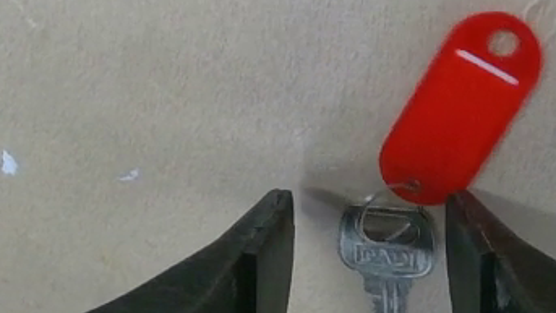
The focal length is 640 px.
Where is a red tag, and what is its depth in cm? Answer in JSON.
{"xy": [483, 72], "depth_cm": 13.7}
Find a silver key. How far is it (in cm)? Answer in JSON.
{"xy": [386, 242], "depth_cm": 16.0}
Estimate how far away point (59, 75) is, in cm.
16.2
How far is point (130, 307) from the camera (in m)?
0.081
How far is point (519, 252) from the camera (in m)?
0.103
